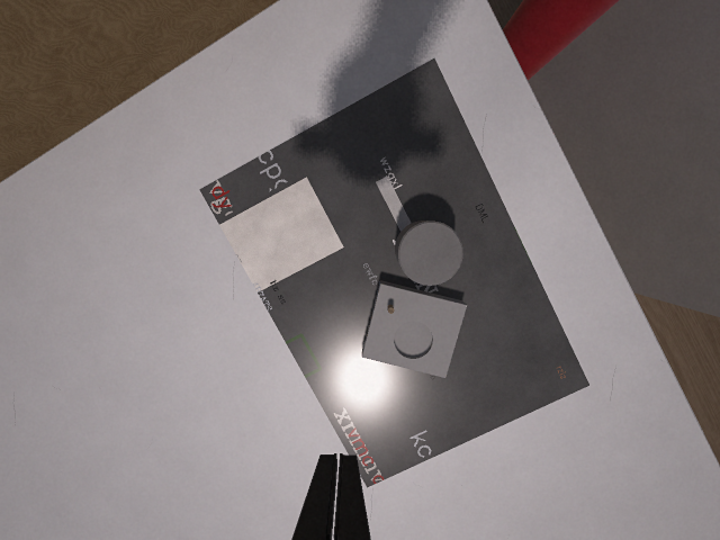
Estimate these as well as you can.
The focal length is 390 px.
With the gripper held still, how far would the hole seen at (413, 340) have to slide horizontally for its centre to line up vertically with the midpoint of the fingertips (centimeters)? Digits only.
6
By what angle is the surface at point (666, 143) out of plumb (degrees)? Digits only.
0
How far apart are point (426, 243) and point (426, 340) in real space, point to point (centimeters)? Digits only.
10
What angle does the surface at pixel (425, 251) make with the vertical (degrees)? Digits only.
90
